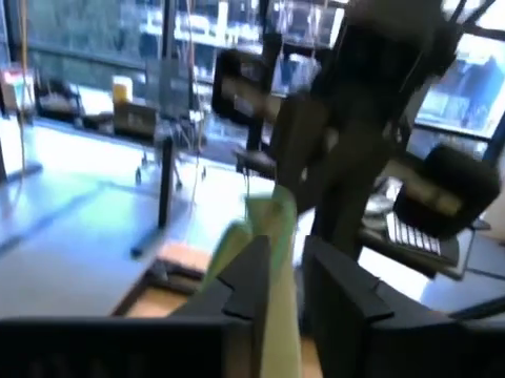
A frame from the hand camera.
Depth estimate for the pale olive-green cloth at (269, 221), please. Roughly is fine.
16 cm

